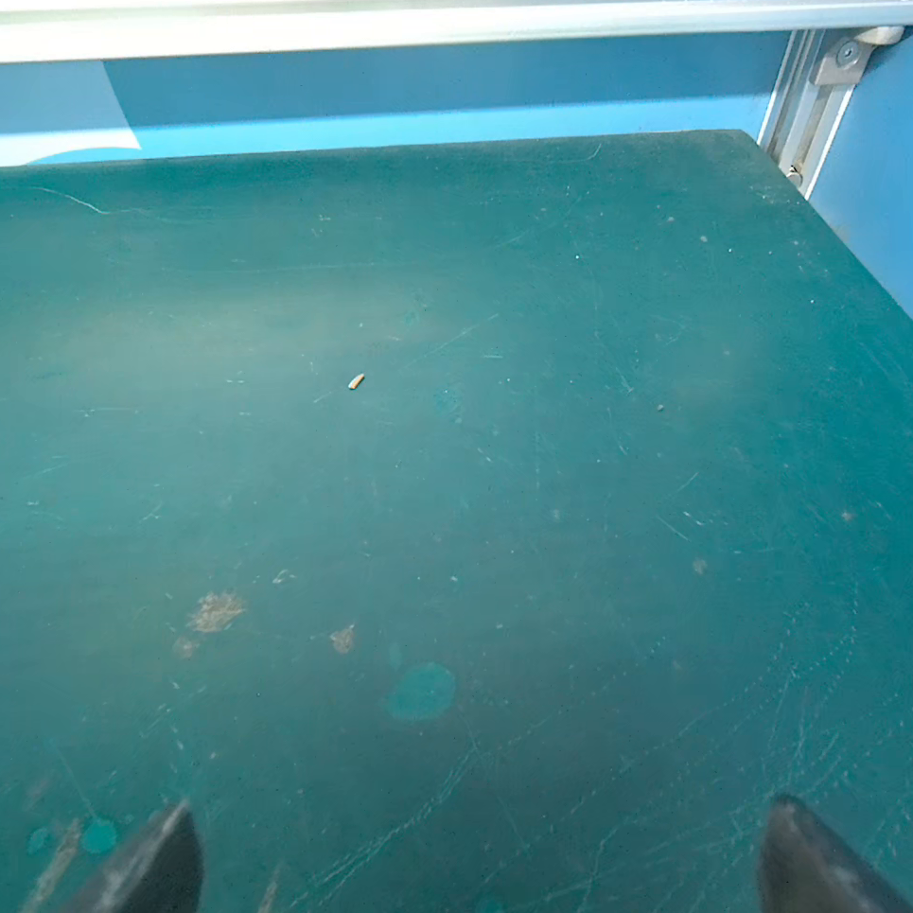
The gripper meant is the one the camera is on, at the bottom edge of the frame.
How far is it, along the gripper's heading, from the fingertips to the small pale crumb @ column 357, row 381? I need it in m.
Answer:
0.188 meters.
How do I reposition the tool tip sideways and up or down so it's aimed at the small pale crumb @ column 357, row 381? I need it in m.
Answer:
0.045 meters to the left / 0.008 meters up.
